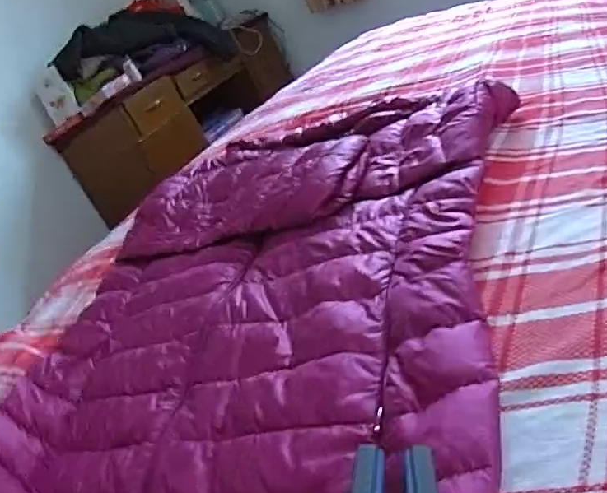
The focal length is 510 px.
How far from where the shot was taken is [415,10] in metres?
2.218

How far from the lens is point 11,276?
1932mm

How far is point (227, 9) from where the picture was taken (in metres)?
2.626

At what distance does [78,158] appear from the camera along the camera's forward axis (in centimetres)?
212.2

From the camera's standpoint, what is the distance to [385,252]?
0.344 metres

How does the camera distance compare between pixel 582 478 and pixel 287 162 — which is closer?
pixel 582 478

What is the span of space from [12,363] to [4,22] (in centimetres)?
209.2

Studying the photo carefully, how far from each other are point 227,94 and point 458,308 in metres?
2.382

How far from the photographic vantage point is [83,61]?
6.580 feet

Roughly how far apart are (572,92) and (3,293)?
2.140 m

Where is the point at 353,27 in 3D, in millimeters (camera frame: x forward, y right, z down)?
(2412, 215, -1129)

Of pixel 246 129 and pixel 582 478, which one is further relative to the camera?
pixel 246 129

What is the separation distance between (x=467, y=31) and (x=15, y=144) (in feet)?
6.264

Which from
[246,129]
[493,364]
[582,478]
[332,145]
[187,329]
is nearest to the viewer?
[582,478]

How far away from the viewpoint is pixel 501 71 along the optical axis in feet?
2.064

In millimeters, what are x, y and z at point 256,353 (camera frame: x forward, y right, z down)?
(328, -32, 70)

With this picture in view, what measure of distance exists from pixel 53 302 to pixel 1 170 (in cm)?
162.7

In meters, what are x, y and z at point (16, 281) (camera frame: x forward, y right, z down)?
(1.946, -1.260, 0.098)

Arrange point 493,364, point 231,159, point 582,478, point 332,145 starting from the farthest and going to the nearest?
point 231,159, point 332,145, point 493,364, point 582,478

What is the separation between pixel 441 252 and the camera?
0.302m

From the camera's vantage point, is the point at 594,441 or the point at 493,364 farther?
the point at 493,364

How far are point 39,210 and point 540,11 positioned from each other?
2055 millimetres

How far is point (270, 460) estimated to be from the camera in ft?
0.804
